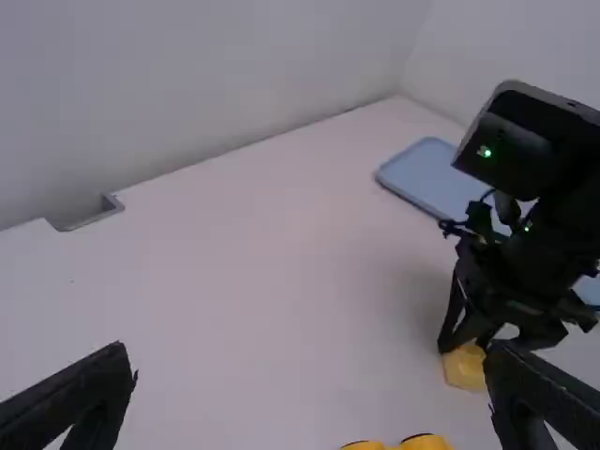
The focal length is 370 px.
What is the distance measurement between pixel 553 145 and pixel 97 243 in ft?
1.22

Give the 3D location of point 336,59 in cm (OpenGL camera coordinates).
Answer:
(4.9, 29.9, -64.6)

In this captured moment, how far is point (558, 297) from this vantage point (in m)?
0.27

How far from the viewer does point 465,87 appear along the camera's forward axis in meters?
0.82

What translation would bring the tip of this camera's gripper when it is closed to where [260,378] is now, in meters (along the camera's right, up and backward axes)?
(-0.038, -0.082, -0.188)

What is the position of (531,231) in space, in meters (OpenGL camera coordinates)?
(0.161, -0.002, -0.262)

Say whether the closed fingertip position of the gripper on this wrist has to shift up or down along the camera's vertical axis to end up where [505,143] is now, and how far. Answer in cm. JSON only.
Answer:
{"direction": "up", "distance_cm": 8.7}

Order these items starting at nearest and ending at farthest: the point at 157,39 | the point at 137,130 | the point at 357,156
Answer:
the point at 157,39
the point at 137,130
the point at 357,156

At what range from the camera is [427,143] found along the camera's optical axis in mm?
731

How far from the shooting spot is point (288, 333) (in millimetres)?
321

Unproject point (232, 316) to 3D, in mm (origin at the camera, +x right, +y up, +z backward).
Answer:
(-66, -77, -319)

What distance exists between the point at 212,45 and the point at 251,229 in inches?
8.82

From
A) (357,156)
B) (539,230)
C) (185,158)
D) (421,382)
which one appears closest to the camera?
(539,230)

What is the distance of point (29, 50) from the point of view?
294mm

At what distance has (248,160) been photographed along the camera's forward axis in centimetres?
52.2

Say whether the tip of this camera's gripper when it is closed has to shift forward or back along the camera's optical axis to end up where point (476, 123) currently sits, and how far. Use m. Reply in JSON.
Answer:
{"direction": "forward", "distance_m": 0.143}

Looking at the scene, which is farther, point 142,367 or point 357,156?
point 357,156

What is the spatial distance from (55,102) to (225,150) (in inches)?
9.42

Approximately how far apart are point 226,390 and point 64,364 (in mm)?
115

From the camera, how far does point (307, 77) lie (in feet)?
1.98

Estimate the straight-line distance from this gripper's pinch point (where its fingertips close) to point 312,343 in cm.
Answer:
23.4

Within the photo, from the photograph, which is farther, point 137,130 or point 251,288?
point 137,130

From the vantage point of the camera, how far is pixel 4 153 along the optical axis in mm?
317

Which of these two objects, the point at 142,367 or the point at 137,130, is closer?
the point at 142,367

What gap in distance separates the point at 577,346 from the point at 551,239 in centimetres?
23.4

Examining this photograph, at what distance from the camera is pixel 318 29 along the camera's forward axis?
22.19 inches

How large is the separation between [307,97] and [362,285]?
0.39m
